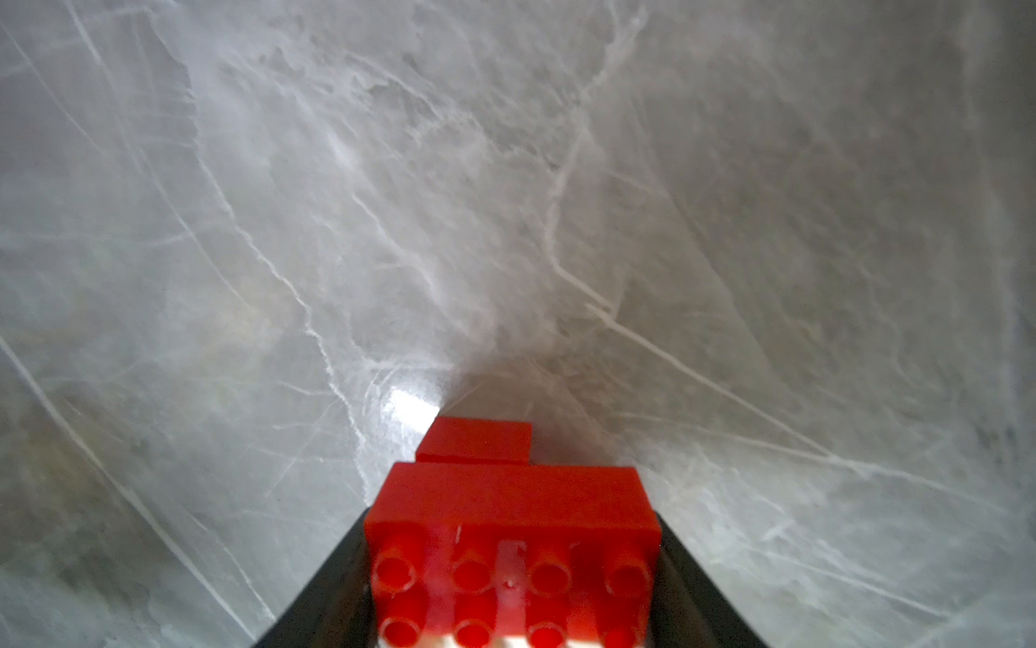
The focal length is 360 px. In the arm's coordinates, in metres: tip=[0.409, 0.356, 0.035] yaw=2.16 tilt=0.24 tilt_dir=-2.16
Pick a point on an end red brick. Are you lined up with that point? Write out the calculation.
End red brick: at (510, 521)
Going straight down, the gripper lands at: (516, 530)
Gap right in the picture ≈ 0.000 m
Gap up in the picture ≈ 0.014 m
Picture right, in the arm's axes = (cos(yaw), sin(yaw)) = (cos(2.16), sin(2.16)) = (-0.556, 0.831)
Picture up, in the arm's axes = (-sin(yaw), cos(yaw)) = (-0.831, -0.556)
Move = gap right × picture right + gap up × picture up = 0.000 × (-0.556, 0.831) + 0.014 × (-0.831, -0.556) = (-0.012, -0.008) m
New position = tip + move = (0.409, 0.356) + (-0.012, -0.008) = (0.397, 0.348) m
Distance to move = √((-0.012)² + (-0.008)²) = 0.014 m
Lined up (within 0.02 m)? 0.014 < 0.02, so yes
